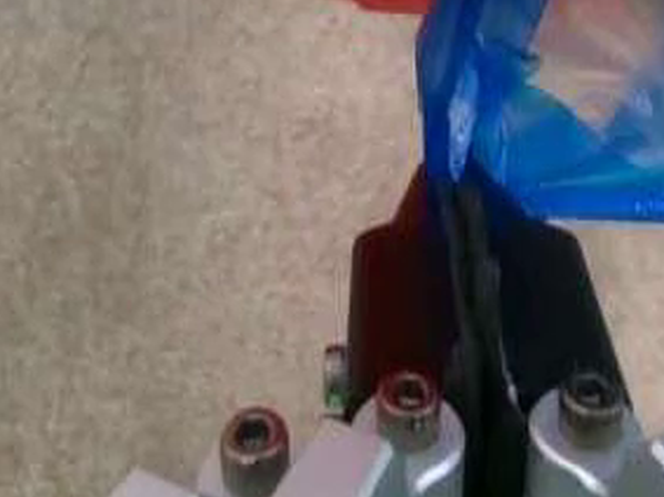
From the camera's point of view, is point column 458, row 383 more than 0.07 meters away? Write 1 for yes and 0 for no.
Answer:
1
